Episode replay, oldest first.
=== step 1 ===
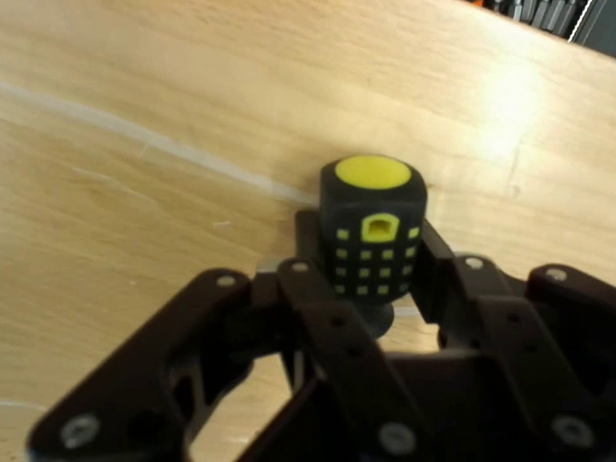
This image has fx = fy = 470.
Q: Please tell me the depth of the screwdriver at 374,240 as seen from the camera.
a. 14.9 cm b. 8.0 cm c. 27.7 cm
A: a
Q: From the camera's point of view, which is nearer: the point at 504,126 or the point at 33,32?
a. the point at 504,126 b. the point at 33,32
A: b
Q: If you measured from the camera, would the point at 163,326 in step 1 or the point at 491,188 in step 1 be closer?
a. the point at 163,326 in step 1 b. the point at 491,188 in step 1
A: a
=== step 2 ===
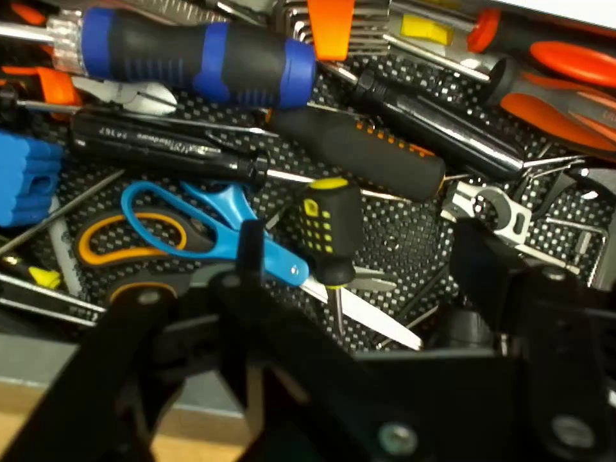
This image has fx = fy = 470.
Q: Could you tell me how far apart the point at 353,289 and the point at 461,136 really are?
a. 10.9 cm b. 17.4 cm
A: a
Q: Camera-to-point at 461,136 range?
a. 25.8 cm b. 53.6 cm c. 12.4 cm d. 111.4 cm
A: a
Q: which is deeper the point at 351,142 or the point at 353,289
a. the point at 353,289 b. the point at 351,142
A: a
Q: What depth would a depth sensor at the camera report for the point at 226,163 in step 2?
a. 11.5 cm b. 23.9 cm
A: b
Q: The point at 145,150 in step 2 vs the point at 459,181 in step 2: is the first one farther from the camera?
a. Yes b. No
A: b
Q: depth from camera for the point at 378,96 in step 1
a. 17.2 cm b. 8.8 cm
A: a
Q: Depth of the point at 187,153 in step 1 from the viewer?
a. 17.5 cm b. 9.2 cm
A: a
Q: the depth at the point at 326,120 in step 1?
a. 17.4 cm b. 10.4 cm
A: a
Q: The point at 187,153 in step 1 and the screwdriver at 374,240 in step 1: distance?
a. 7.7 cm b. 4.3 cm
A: a
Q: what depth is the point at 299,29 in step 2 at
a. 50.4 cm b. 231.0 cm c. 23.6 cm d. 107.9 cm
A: c
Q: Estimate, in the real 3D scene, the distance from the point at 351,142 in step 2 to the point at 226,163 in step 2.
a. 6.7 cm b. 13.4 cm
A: a
